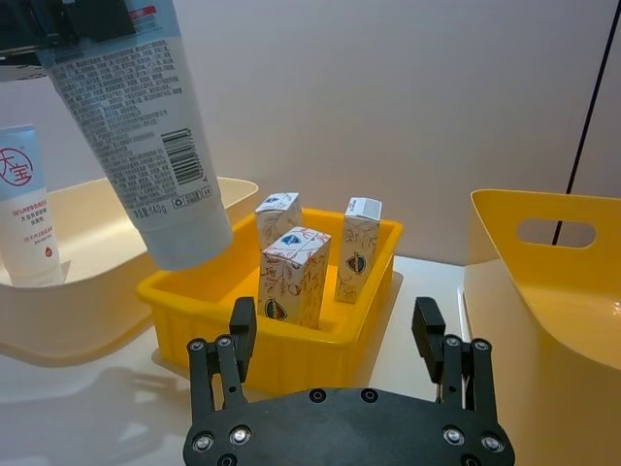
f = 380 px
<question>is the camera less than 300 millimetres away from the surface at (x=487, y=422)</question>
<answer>yep</answer>
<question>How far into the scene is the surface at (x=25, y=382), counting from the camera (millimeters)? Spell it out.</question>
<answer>three hundred one millimetres</answer>
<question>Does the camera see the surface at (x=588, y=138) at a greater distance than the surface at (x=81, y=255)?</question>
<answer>nope</answer>
